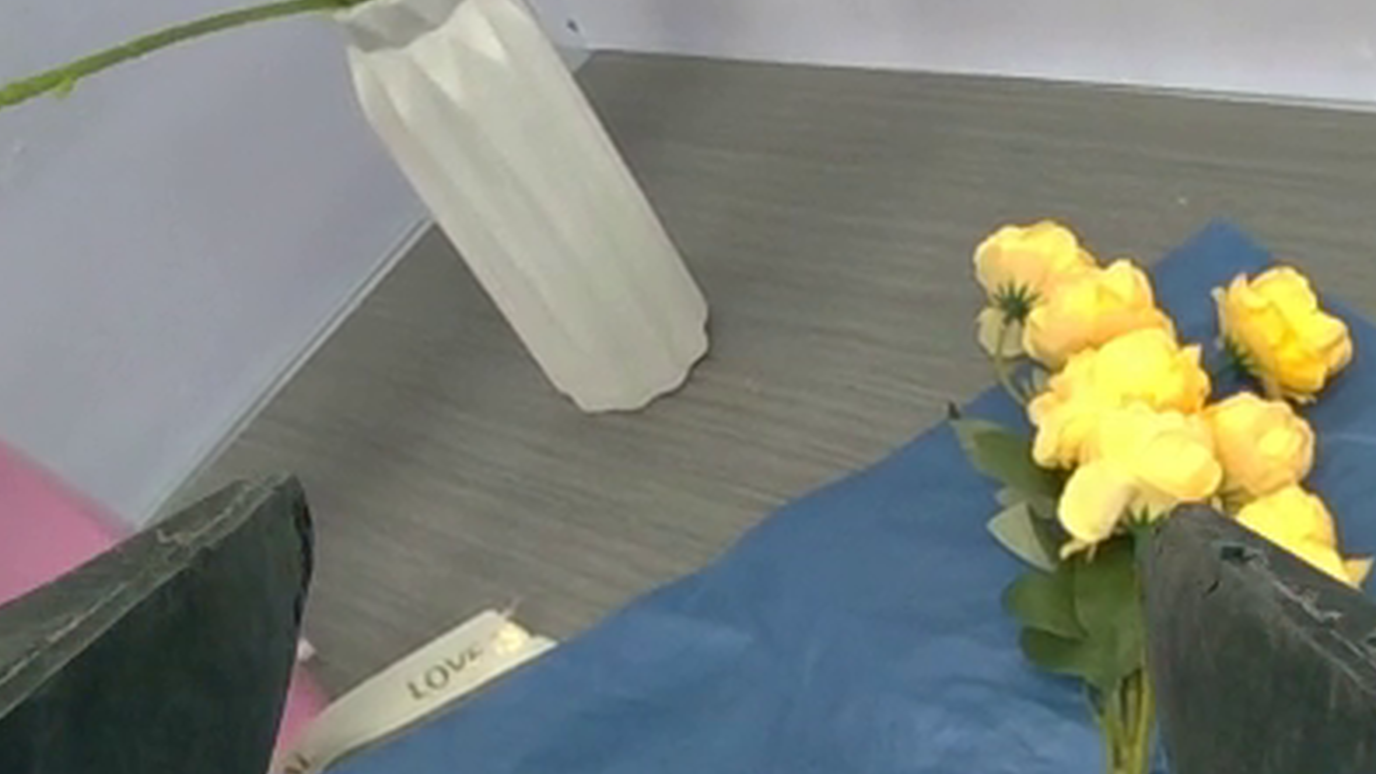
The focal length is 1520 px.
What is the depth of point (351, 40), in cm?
59.4
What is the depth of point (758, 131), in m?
0.842
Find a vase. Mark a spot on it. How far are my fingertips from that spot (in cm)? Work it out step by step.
Where the fingertips would meet: at (712, 534), depth ≈ 14.9 cm
Vase: at (481, 113), depth ≈ 60.3 cm
Ahead = object depth - fingertip depth = 60.3 - 14.9 = 45.4 cm
Right of the fingertips ≈ -10.1 cm
Down from the fingertips ≈ -11.6 cm
Straight-line distance = √(ahead² + right² + down²) = √(45.4² + (-10.1)² + (-11.6)²) = 47.9 cm
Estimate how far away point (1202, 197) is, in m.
0.680
